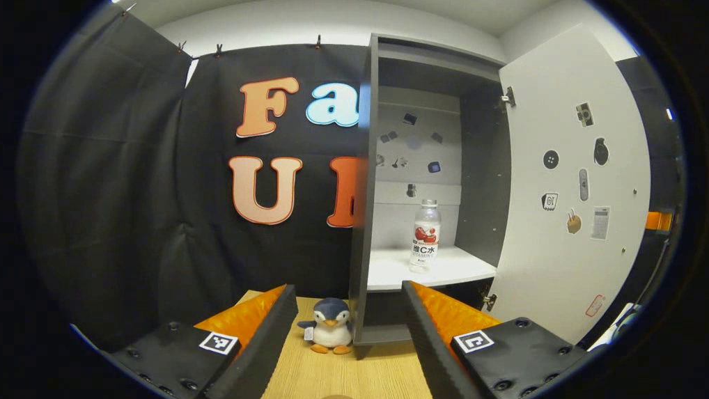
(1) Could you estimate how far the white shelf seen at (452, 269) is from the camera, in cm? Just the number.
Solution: 56.3
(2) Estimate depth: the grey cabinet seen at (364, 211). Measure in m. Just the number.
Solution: 0.474
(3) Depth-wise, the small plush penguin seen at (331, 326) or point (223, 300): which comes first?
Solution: small plush penguin seen at (331, 326)
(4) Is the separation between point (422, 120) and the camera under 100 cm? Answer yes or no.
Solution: Yes
